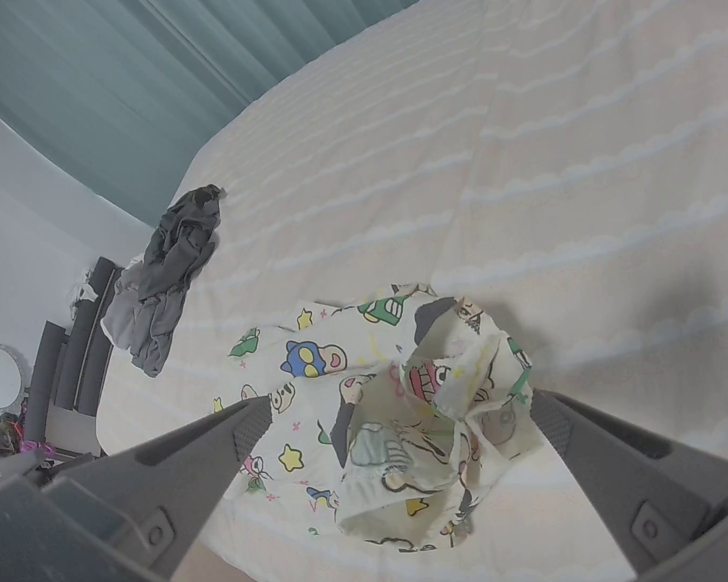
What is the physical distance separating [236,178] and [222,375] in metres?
0.579

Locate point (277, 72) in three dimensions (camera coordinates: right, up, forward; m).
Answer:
(-0.488, 1.131, 1.171)

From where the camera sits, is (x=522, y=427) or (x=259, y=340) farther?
(x=259, y=340)

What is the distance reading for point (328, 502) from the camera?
192mm

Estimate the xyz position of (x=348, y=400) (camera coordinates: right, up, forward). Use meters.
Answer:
(-0.009, -0.060, 0.147)

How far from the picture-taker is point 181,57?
1006 mm

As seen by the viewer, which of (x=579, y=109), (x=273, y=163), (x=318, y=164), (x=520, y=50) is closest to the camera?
(x=579, y=109)

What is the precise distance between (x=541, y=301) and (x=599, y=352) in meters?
0.056

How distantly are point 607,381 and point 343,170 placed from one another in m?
0.401

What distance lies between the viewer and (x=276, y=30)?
3.199 ft

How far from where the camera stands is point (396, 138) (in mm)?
356

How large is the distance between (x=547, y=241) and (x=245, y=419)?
0.230 m

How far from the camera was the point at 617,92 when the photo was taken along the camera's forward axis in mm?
165

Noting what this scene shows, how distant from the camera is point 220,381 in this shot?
0.293m

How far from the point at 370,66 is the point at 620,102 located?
58.3 cm

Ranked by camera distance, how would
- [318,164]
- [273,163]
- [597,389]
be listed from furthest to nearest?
[273,163], [318,164], [597,389]

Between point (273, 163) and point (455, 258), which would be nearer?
point (455, 258)

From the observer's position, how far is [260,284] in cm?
39.5

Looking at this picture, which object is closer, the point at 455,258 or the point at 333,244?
the point at 455,258

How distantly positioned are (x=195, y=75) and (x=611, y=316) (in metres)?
1.869

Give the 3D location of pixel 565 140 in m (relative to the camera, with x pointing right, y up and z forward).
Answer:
(0.196, 0.145, 0.203)

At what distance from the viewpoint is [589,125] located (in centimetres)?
18.8

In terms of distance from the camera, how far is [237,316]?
0.400 meters
